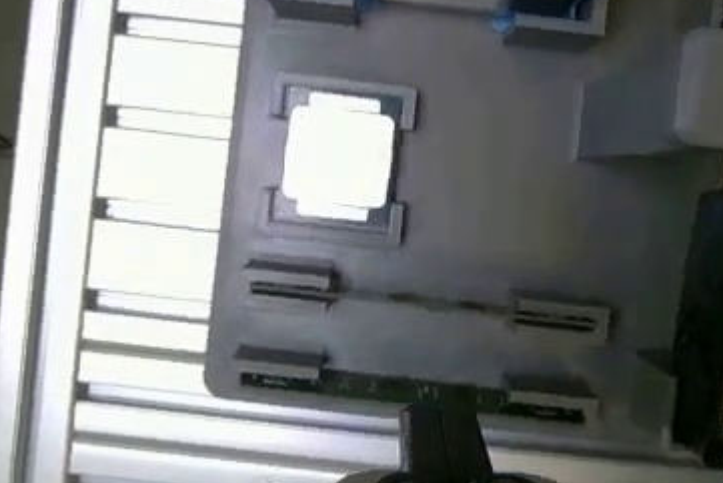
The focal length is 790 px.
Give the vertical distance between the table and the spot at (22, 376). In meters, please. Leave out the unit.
0.000
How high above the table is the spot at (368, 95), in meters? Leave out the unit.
0.021
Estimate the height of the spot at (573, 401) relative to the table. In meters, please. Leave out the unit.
0.028
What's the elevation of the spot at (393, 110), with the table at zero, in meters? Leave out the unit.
0.021
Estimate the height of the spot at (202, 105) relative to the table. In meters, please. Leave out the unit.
0.000
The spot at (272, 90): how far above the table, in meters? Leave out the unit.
0.018
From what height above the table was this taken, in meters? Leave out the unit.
0.337
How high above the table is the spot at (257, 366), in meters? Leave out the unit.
0.032
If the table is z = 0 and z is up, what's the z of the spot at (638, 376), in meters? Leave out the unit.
0.017
